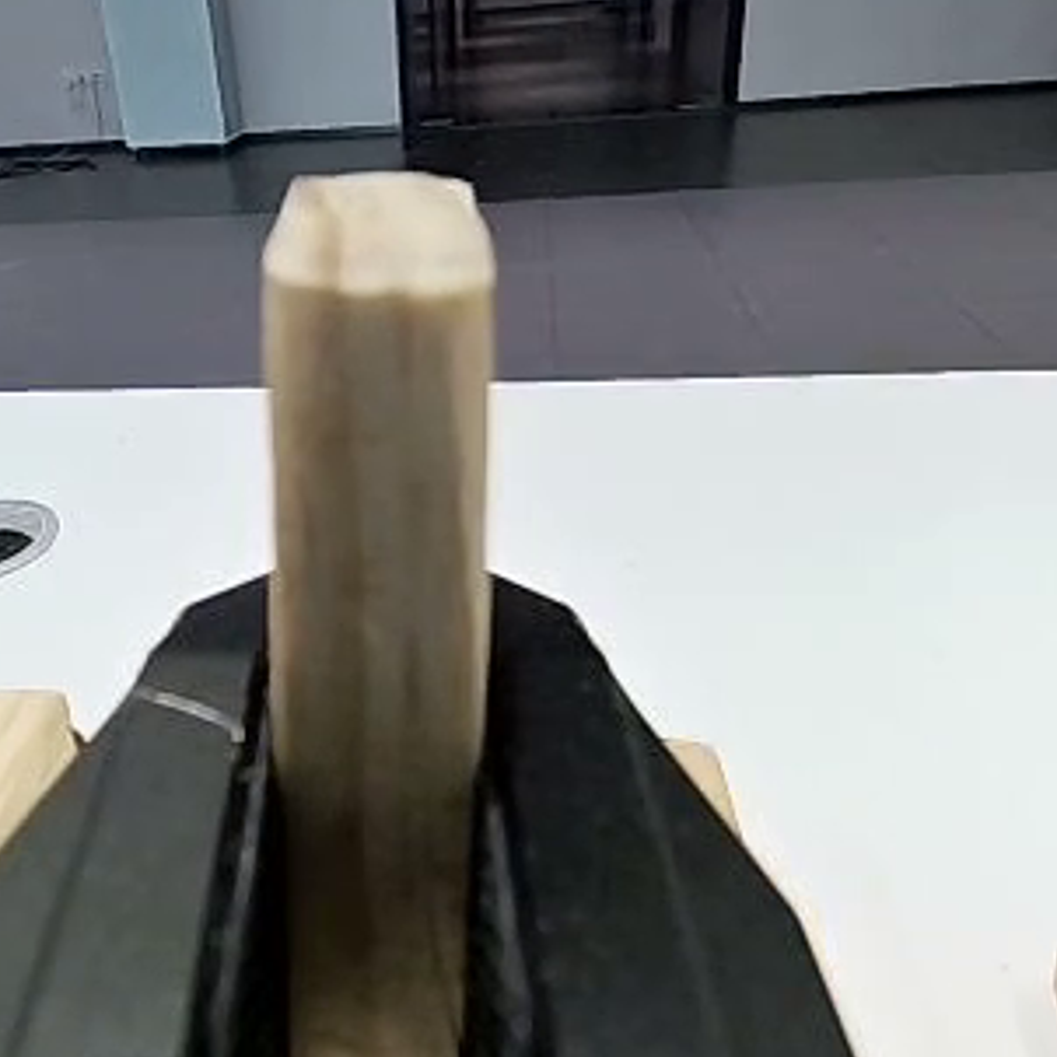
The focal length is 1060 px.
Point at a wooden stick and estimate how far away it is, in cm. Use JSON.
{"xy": [383, 421], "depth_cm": 6.2}
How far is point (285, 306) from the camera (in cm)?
6.1
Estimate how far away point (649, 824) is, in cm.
6.3
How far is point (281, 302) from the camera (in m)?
0.06
